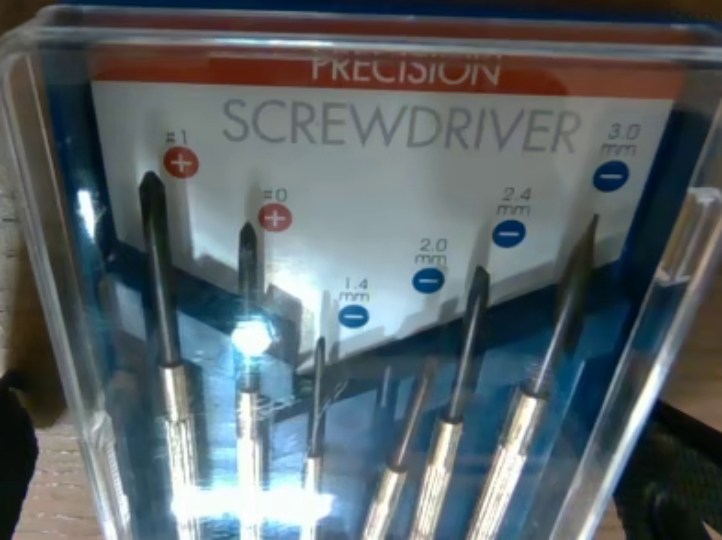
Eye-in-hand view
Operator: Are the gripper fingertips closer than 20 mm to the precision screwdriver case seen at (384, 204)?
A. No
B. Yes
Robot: A. No
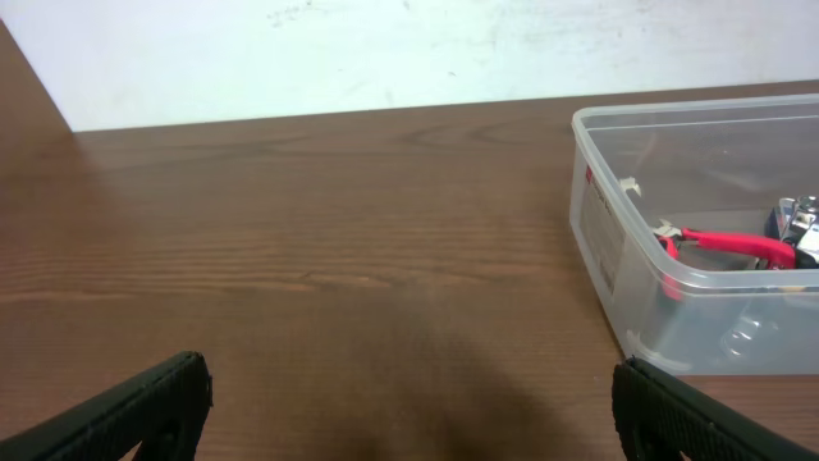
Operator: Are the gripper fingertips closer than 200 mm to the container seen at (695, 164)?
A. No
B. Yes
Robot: A. No
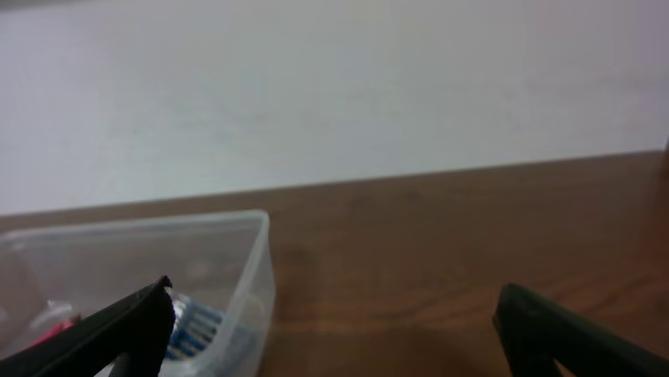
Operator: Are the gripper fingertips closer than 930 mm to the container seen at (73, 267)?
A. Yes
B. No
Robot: A. Yes
